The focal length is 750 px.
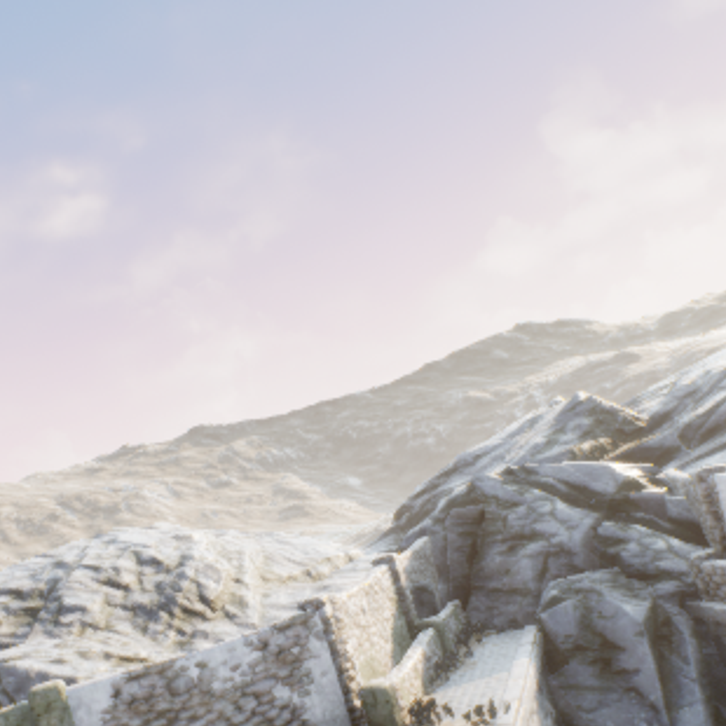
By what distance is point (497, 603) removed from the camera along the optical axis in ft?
76.6

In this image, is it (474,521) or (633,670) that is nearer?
(633,670)

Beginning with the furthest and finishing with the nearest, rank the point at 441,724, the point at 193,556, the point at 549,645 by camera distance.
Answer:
the point at 193,556, the point at 549,645, the point at 441,724

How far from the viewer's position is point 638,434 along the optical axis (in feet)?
107

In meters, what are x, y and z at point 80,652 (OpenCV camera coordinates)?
(-7.11, 7.32, 17.28)

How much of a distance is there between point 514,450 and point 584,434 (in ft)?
8.83

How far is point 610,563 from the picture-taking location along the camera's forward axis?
2193 centimetres

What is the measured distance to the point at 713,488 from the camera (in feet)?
66.8

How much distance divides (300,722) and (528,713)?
15.6ft

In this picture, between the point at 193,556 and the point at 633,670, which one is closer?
the point at 633,670

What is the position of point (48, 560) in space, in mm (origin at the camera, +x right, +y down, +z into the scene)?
(-11928, 7536, 26265)

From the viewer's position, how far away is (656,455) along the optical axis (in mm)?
29416

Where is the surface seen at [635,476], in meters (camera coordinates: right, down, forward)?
(8.36, 3.79, 24.49)

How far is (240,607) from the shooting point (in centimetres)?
2209

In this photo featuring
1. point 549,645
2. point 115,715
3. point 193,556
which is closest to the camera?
point 115,715

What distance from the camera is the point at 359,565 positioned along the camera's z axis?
2737 centimetres

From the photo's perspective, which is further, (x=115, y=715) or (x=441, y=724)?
(x=441, y=724)

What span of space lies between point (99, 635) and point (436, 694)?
956cm

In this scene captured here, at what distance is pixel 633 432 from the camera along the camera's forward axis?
3261 centimetres

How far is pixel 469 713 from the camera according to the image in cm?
1492

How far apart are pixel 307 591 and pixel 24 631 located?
9.00m

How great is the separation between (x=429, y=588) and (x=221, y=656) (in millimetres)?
9983

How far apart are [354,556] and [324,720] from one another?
14.8m
